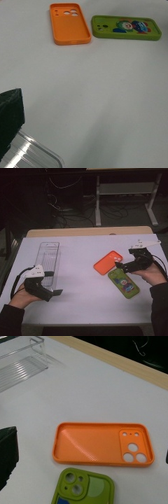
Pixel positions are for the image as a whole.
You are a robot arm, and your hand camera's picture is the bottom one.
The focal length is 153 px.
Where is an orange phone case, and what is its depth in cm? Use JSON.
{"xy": [103, 444], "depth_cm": 24.9}
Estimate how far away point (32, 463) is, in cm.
23.4
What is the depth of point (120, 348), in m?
1.325
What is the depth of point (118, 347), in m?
1.329
